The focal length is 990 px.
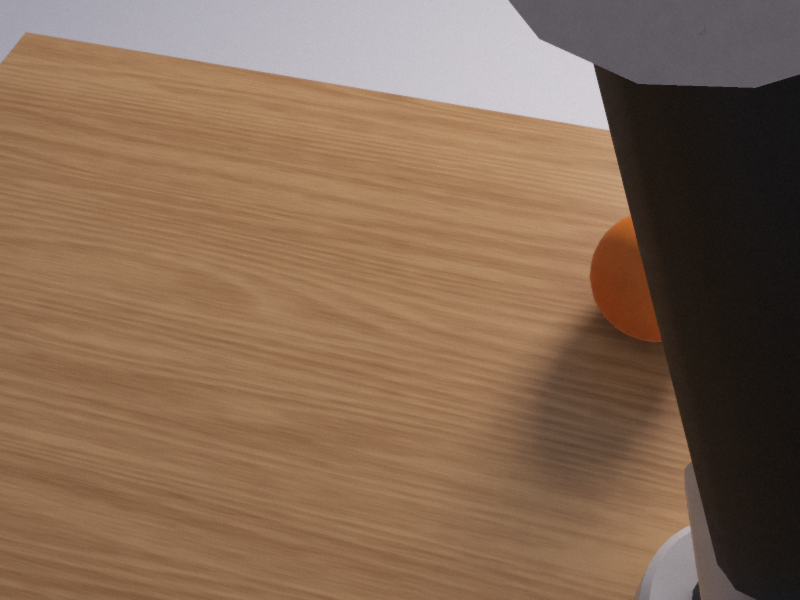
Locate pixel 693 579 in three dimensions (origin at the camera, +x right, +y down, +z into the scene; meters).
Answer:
(0.140, 0.133, 0.469)

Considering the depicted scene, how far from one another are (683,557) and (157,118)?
478 millimetres

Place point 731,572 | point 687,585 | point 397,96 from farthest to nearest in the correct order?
point 397,96
point 687,585
point 731,572

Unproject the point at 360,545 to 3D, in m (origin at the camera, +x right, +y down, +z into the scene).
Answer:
(-0.021, 0.129, 0.518)

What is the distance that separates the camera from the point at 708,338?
24.5 centimetres

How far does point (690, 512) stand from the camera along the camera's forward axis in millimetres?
429

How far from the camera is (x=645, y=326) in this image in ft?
1.837

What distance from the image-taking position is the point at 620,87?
0.195 m

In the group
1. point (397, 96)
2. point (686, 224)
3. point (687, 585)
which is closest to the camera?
point (686, 224)

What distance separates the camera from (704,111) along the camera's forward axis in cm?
18.3

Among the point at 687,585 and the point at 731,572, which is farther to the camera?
the point at 687,585

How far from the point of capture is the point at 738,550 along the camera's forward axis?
34.6cm

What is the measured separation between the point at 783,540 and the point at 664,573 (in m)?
0.160

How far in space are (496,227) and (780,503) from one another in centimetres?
37.7

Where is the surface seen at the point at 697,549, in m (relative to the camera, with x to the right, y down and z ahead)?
(0.125, 0.105, 0.414)

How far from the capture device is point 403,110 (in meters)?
0.729

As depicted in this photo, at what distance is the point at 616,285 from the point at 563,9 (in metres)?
0.423

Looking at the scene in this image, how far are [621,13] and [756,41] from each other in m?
0.022

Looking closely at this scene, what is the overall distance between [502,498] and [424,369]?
0.094 m

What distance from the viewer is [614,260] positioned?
56.0 cm

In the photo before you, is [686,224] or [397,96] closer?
[686,224]

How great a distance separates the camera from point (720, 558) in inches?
14.95
